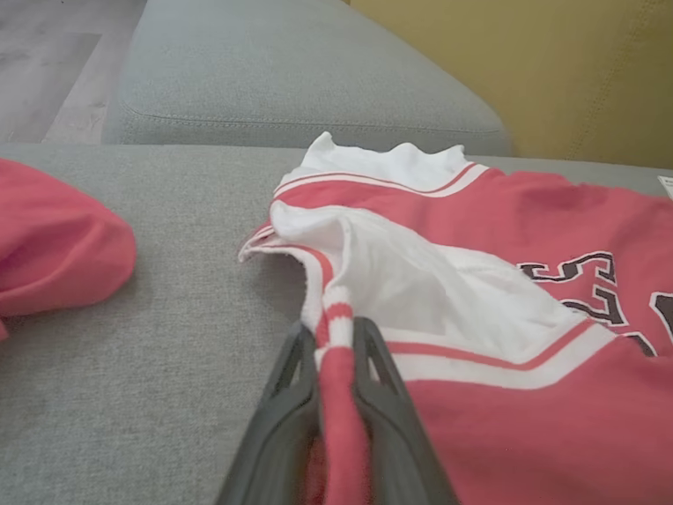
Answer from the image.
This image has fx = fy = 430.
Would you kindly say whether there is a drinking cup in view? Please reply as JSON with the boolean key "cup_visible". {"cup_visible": false}
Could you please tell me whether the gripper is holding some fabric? Yes, the gripper is pinching a piece of fabric between its fingers.
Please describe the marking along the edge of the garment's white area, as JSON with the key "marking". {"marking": "red and white stripes"}
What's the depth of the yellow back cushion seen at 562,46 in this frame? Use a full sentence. The distance between the lens and the yellow back cushion seen at 562,46 is 61.2 centimeters.
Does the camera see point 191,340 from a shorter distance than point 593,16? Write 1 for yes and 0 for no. 1
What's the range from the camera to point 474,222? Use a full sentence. From the viewpoint of this photo, point 474,222 is 27.4 centimeters away.
